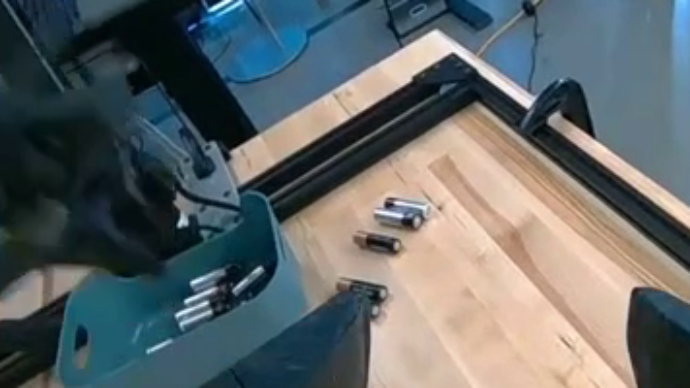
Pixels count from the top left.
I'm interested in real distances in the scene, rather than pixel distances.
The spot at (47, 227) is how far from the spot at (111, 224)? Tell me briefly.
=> Roughly 0.06 m in a straight line.
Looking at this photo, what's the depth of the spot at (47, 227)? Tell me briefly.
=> I'd estimate 0.40 m.
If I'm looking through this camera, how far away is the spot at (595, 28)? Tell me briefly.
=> The spot at (595, 28) sits about 2.13 m away.
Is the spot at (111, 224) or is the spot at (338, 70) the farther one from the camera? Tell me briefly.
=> The spot at (338, 70), it's more distant.
